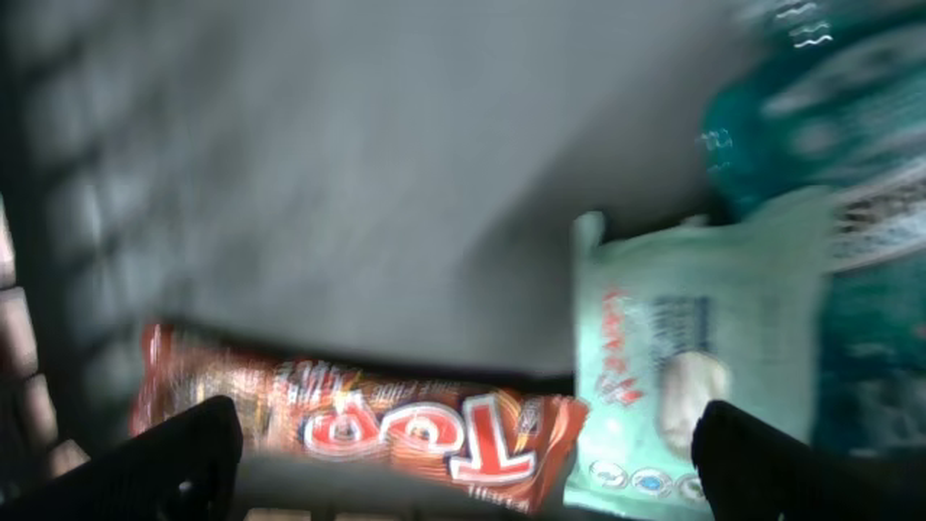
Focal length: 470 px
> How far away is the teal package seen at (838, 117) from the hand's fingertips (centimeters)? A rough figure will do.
13 centimeters
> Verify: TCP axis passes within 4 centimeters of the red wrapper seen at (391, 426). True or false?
false
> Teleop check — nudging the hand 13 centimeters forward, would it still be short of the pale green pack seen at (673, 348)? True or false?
false
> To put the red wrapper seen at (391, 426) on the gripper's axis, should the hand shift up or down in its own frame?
down
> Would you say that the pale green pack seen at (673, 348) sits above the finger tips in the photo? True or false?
true
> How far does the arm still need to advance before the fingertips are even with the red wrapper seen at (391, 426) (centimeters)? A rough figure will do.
7 centimeters
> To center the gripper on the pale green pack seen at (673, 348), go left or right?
right
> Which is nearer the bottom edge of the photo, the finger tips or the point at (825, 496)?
the point at (825, 496)
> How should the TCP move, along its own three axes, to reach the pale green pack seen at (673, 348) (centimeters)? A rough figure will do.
7 centimeters right, then 2 centimeters down, then 5 centimeters forward
